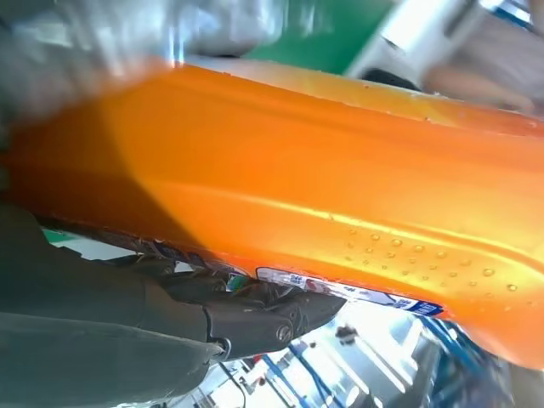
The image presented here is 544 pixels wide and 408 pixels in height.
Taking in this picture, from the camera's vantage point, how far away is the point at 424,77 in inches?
42.64

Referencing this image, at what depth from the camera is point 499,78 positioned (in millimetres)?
1121

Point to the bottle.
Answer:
(342, 205)

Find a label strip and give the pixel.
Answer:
(342, 290)

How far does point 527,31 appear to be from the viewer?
3.582 ft

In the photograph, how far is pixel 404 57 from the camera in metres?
0.871
